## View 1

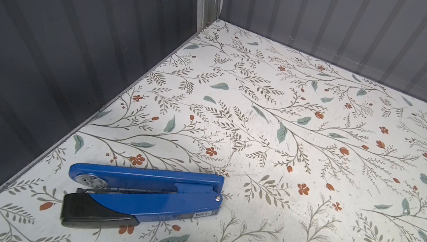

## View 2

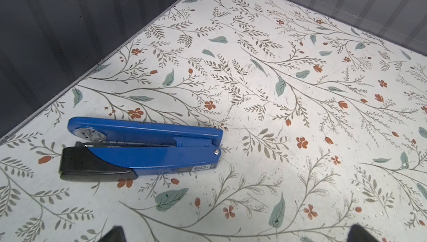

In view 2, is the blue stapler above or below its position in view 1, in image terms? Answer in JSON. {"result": "above"}
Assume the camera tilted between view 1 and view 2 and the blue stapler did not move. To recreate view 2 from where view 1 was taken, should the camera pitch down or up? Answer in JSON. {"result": "down"}
